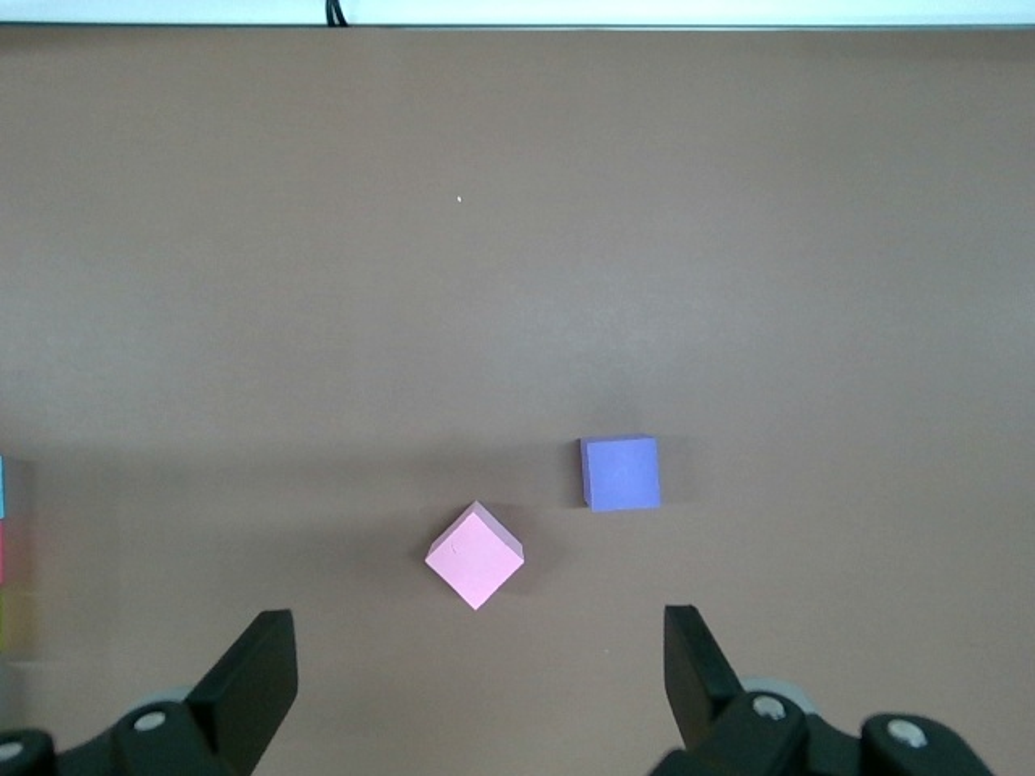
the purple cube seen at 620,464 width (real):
0.062 meters
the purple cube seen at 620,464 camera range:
0.533 meters
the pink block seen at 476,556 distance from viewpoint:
0.535 meters
